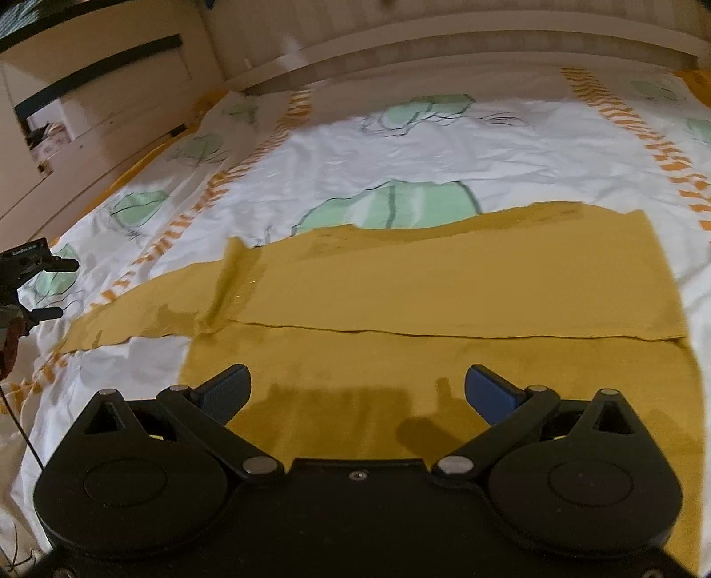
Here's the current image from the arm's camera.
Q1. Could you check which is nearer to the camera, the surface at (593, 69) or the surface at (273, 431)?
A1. The surface at (273, 431).

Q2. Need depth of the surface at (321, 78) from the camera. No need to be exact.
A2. 987 millimetres.

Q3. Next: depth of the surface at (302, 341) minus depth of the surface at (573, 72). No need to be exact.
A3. -332 millimetres.

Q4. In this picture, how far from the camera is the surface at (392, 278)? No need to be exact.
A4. 269 millimetres.

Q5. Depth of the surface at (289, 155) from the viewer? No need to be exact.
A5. 647 millimetres.

